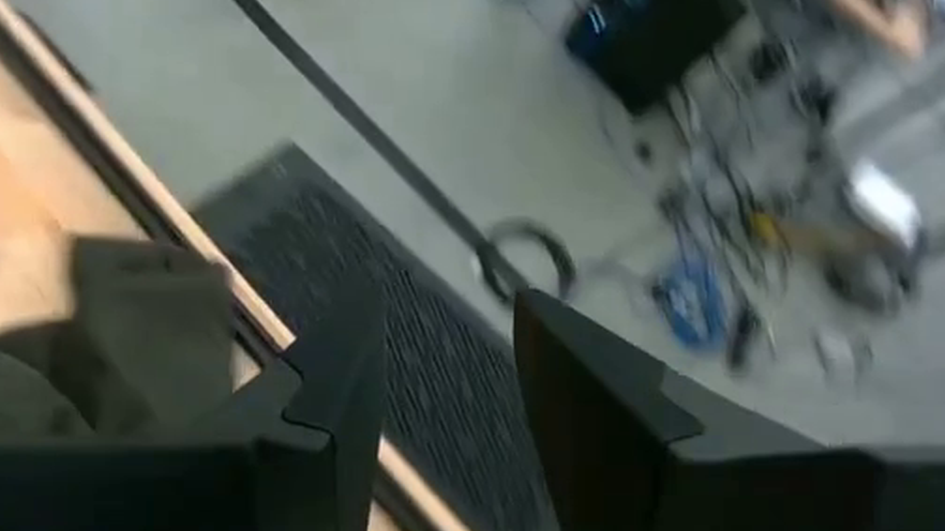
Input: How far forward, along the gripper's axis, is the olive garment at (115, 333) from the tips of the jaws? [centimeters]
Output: 29 cm
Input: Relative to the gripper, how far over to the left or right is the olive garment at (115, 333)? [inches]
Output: 9 in left
